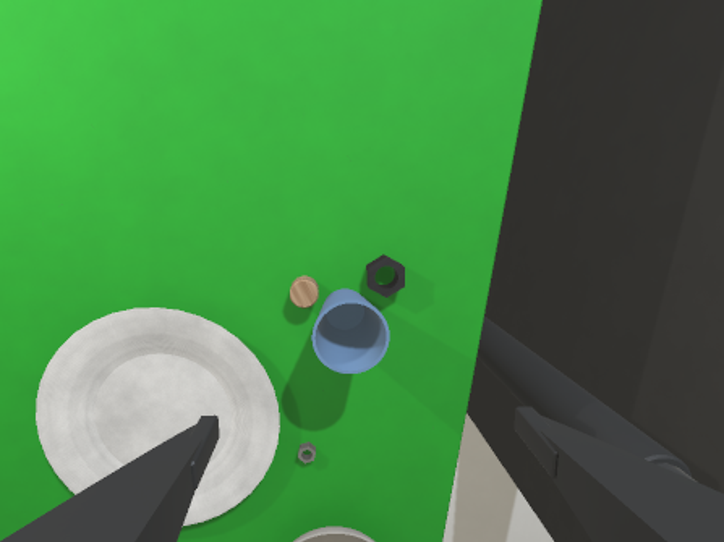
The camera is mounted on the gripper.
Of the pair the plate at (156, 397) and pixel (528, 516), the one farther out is pixel (528, 516).
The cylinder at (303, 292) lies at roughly 0.434 m from the camera.
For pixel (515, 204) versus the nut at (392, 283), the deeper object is pixel (515, 204).
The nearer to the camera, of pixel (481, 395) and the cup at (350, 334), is the cup at (350, 334).
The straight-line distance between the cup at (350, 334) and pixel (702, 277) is 0.525 m.
